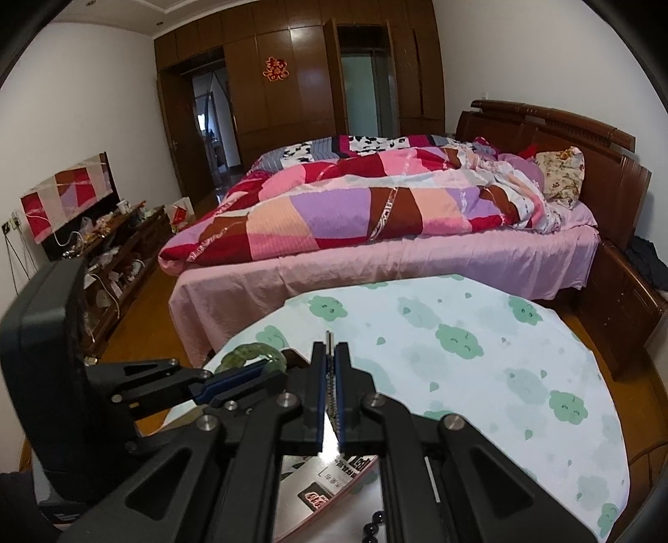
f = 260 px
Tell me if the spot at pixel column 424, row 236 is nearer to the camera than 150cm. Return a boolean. True
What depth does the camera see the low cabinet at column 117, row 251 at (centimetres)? Around 132.9cm.
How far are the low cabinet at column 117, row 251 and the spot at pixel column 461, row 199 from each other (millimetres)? About 2022mm, straight-line.
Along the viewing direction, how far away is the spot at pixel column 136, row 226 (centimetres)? 159.2cm, roughly.
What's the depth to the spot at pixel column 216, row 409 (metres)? Roughly 0.120m from the viewpoint.
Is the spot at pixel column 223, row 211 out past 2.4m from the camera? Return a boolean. False
